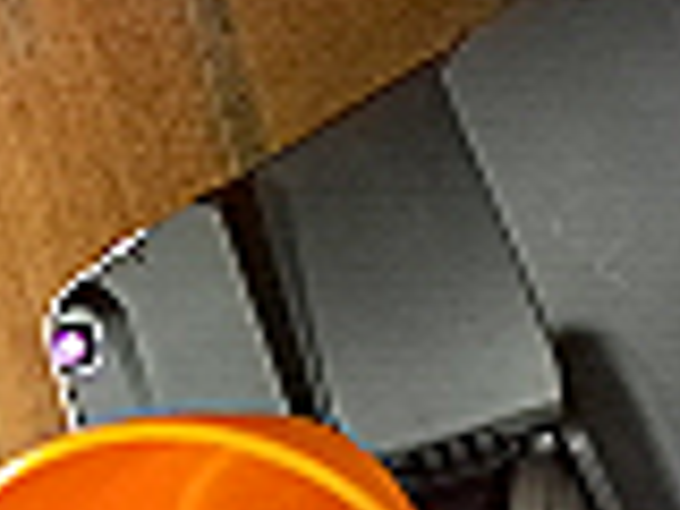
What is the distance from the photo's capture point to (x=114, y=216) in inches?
37.86

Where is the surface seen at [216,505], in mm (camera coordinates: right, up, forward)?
(-27, -55, 167)

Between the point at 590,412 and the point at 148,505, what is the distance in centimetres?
30.4

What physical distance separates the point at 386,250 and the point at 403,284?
27 mm

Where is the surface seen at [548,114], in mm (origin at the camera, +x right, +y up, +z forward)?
(115, 78, 434)

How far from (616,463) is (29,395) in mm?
904

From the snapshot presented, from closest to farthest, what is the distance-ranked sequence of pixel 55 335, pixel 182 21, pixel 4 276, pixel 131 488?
pixel 131 488
pixel 55 335
pixel 182 21
pixel 4 276

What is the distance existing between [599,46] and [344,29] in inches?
16.14

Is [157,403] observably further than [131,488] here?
Yes

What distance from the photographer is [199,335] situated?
0.57 m

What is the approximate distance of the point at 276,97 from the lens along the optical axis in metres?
0.83

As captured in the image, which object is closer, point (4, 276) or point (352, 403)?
point (352, 403)

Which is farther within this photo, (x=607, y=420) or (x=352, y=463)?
(x=607, y=420)

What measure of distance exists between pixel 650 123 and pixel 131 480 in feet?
1.14

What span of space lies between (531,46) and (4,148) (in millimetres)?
820

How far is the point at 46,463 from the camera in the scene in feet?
0.44

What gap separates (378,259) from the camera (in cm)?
53.3

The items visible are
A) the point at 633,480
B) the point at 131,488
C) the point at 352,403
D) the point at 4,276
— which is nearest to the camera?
the point at 131,488

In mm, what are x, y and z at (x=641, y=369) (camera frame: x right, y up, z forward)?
(159, -61, 406)

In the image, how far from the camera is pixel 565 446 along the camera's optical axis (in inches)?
15.42

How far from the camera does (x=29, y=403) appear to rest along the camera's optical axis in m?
1.08

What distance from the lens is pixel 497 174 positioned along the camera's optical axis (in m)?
0.45

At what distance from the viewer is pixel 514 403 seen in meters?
0.47
